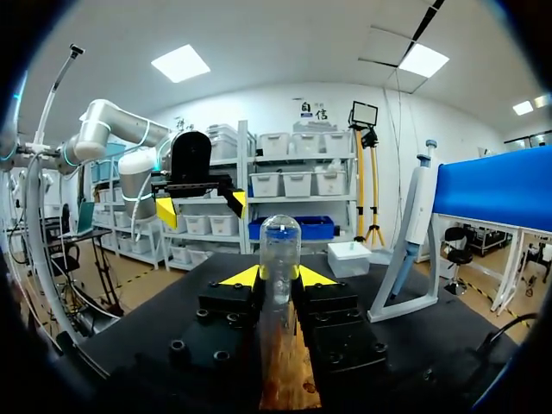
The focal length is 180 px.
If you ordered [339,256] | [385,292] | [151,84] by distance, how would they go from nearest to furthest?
[385,292]
[339,256]
[151,84]

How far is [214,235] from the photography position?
1915 mm

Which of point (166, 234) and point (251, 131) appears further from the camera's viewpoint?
point (251, 131)

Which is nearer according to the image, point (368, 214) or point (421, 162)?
point (421, 162)

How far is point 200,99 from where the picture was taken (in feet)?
8.030

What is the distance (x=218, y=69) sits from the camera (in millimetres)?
1836

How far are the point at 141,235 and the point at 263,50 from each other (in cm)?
324.4

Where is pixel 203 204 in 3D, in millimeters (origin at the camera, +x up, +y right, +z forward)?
(-50, -1056, 2388)

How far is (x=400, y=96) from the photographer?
2077 mm

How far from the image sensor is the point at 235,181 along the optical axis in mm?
1997

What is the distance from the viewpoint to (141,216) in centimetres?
34.5

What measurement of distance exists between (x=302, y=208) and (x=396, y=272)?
82.10 inches

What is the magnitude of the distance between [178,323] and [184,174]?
0.278m

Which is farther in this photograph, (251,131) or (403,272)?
(251,131)

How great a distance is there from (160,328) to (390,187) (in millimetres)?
2642

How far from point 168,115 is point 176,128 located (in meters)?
0.424

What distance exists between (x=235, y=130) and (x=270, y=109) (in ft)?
2.148

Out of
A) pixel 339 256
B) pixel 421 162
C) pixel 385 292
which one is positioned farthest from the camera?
pixel 339 256

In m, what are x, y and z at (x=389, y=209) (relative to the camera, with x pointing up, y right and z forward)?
(-0.109, 1.503, 2.177)

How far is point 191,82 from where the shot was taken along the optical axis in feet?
6.559

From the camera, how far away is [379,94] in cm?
212.3

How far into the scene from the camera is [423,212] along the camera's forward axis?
0.180 metres

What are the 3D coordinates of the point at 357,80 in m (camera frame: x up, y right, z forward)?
(1.773, 1.142, 2.070)
